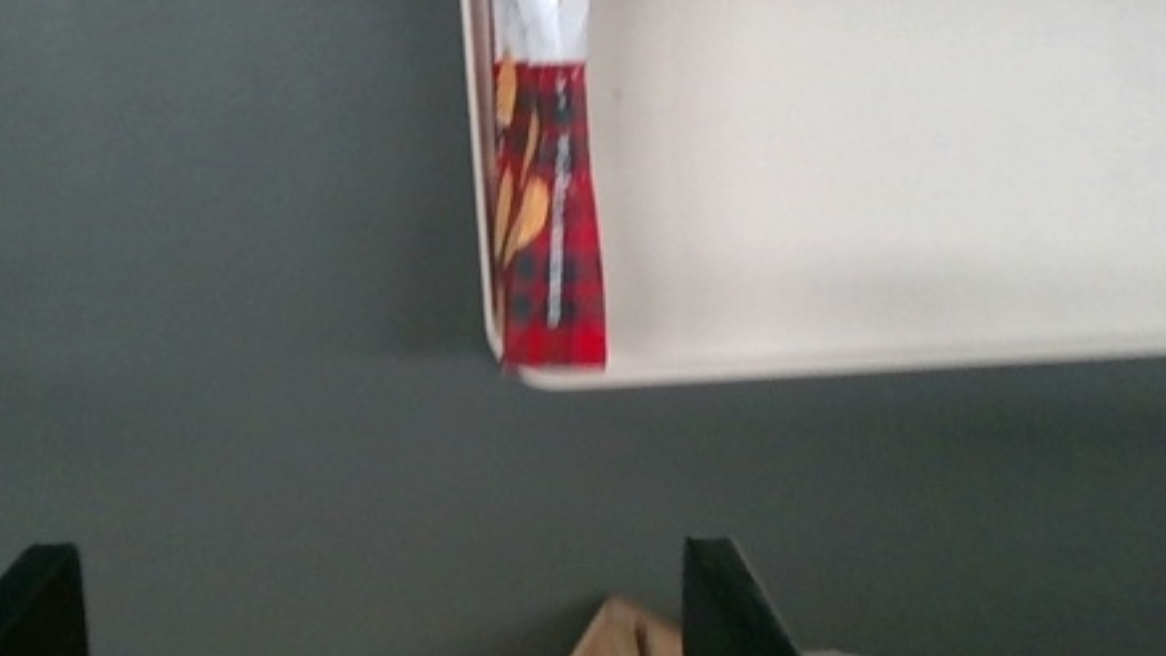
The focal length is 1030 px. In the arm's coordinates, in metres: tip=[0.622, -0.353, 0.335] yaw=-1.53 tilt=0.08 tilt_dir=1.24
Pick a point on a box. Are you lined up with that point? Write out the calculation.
Box: at (545, 170)
Spot straight below the gripper: (472, 235)
Offset right in the picture: about 0.033 m
Offset up in the picture: about 0.041 m
Picture right, in the arm's axes = (cos(yaw), sin(yaw)) = (cos(-1.53), sin(-1.53)) = (0.041, -0.999)
Picture up, in the arm's axes = (-sin(yaw), cos(yaw)) = (0.999, 0.041)
Move = offset right * picture right + offset up * picture up = 0.033 * (0.041, -0.999) + 0.041 * (0.999, 0.041) = (0.042, -0.031) m
Target = tip + move = (0.622, -0.353) + (0.042, -0.031) = (0.664, -0.384) m
Distance to move = sqrt(0.042^2 + (-0.031)^2) = 0.052 m
Lined up (within 0.02 m)? 0.052 >= 0.02, so no
